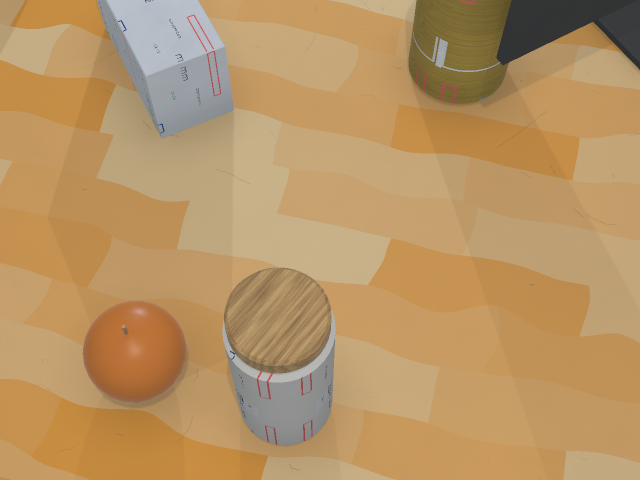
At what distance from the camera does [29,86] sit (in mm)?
724

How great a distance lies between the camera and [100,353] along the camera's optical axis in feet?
1.81

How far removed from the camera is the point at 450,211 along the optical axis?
0.67 meters

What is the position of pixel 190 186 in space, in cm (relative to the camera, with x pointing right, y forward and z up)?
(-9.9, 67.8, 4.1)

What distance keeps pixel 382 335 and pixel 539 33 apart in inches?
9.36

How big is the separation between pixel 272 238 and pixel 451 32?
0.653 ft

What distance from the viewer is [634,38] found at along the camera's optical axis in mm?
738

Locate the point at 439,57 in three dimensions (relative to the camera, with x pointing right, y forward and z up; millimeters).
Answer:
(91, 671, 138)

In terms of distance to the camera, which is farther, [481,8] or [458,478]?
[481,8]

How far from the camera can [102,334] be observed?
21.89 inches

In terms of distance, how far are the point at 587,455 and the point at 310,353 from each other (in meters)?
0.23

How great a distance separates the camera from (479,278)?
64.1 cm

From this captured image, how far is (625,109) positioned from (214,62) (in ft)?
1.09

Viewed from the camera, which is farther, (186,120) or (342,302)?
(186,120)

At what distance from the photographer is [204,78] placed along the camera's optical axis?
0.66 meters

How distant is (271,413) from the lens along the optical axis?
1.704ft

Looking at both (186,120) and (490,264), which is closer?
(490,264)
